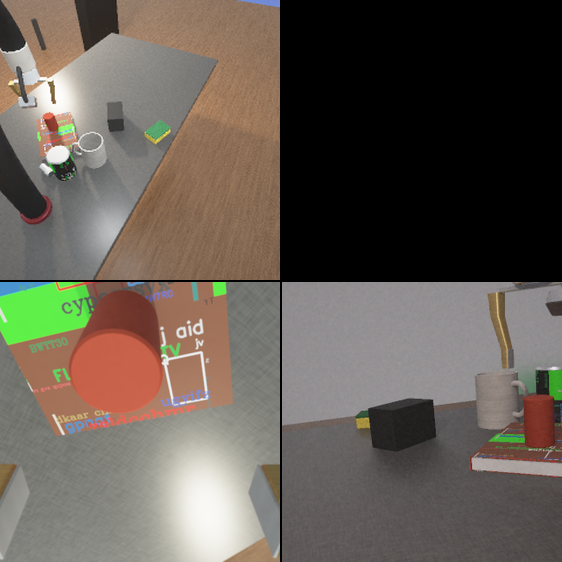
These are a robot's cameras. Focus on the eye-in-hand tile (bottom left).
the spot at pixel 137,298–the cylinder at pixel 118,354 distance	5.7 centimeters
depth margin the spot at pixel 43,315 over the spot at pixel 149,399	4.5 centimeters
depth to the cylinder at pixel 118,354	12.2 centimeters
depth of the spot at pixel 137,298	16.2 centimeters
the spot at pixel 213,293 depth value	17.1 centimeters
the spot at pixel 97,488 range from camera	30.6 centimeters
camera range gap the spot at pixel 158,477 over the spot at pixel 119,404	15.7 centimeters
